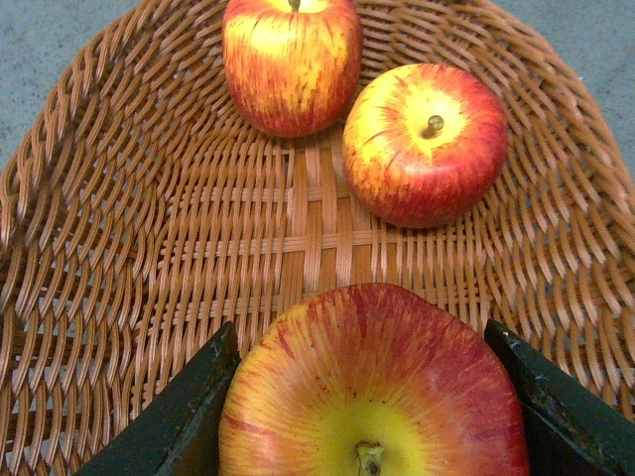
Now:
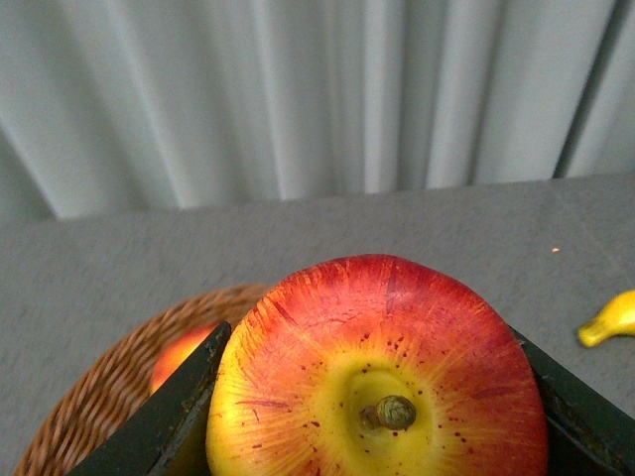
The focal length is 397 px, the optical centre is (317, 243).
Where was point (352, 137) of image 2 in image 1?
out of view
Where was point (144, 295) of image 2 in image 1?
out of view
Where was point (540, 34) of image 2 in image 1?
out of view
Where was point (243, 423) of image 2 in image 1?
moved
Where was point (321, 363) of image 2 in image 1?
moved
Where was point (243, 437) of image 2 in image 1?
moved
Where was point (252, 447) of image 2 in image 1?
moved
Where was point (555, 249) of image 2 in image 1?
out of view
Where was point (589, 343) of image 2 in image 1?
out of view
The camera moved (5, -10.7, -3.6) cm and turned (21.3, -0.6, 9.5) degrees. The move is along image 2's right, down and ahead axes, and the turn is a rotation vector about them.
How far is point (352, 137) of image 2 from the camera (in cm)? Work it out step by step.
Same point in image 1: out of view, so can't triangulate
Estimated depth: about 48.9 cm
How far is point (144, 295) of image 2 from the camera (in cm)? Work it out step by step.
Same point in image 1: out of view, so can't triangulate
Estimated depth: about 39.7 cm
